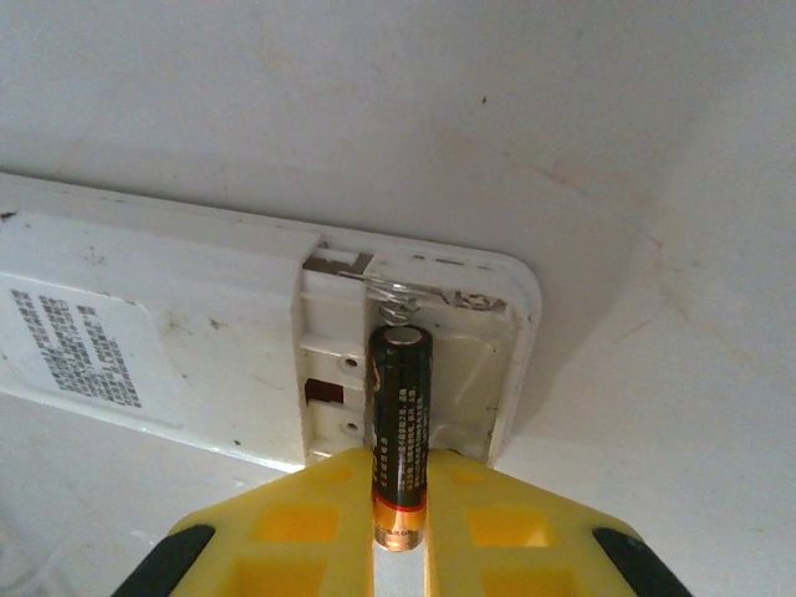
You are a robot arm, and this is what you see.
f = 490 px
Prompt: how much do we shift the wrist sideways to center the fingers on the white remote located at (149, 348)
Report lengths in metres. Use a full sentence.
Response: The left-right offset of the white remote located at (149, 348) with respect to the end effector is 0.045 m left.

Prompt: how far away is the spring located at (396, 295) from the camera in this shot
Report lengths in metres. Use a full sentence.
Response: The z-distance from the camera to the spring located at (396, 295) is 0.073 m.

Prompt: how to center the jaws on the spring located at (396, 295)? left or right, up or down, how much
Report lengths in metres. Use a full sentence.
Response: To point right at the spring located at (396, 295), I need to shift 0.001 m left and 0.040 m up.

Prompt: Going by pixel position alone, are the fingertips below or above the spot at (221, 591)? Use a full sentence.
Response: The fingertips appear above the spot at (221, 591) in the photo.

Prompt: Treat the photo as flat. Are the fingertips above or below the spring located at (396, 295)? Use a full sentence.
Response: In the photo, the fingertips are below the spring located at (396, 295).

